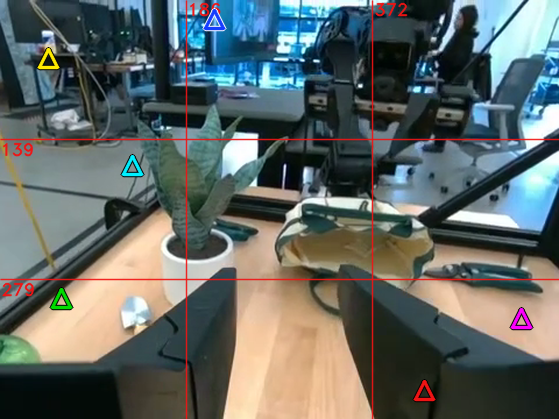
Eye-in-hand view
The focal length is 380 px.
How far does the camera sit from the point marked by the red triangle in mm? 65mm
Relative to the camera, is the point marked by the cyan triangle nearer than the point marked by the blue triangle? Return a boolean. false
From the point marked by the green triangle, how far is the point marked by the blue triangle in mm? 742mm
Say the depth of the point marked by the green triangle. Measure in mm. 474mm
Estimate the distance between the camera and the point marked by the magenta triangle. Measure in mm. 518mm
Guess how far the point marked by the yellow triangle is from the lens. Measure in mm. 3784mm
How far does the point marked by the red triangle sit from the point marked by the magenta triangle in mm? 551mm
